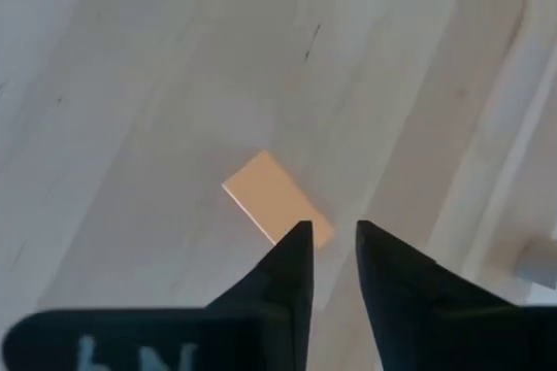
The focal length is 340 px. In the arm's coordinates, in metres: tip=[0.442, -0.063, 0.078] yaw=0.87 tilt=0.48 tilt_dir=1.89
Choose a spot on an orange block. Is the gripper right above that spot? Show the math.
Orange block: at (277, 199)
Going straight down, the gripper lands at: (277, 224)
Error right in the picture ≈ -0.002 m
Error up in the picture ≈ 0.014 m
Picture right, in the arm's axes = (cos(yaw), sin(yaw)) = (cos(0.87), sin(0.87)) = (0.645, 0.764)
Picture up, in the arm's axes = (-sin(yaw), cos(yaw)) = (-0.764, 0.645)
Move = error right · picture right + error up · picture up = -0.002 · (0.645, 0.764) + 0.014 · (-0.764, 0.645) = (-0.012, 0.008) m
New position = tip + move = (0.442, -0.063) + (-0.012, 0.008) = (0.430, -0.055) m
Distance to move = √((-0.012)² + 0.008²) = 0.014 m
Lined up (within 0.02 m)? 0.014 < 0.02, so yes
